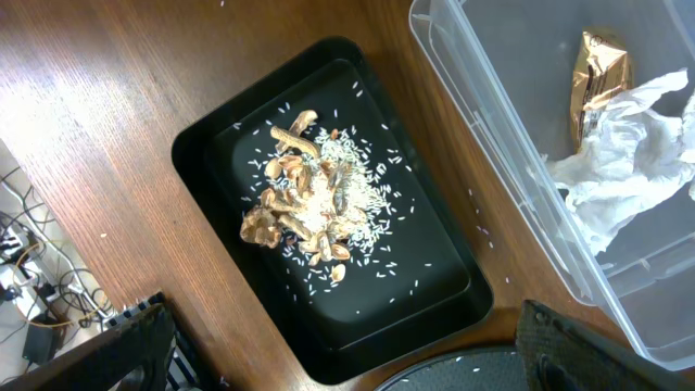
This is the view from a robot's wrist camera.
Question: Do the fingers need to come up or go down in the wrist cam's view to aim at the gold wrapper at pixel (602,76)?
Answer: To be aimed dead at the gold wrapper at pixel (602,76), I should move in my camera view up.

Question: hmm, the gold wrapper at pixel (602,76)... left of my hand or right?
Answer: With respect to the fingers, the gold wrapper at pixel (602,76) is located on the right.

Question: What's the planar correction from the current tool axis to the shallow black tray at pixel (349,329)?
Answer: Aligning the claw with the shallow black tray at pixel (349,329) in the gripper's own frame takes 0.1 centimeters to the right and 21.2 centimeters down.

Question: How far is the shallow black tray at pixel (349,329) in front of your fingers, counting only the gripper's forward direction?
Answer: The gripper's remaining advance to be level with the shallow black tray at pixel (349,329) is 19.5 centimeters.

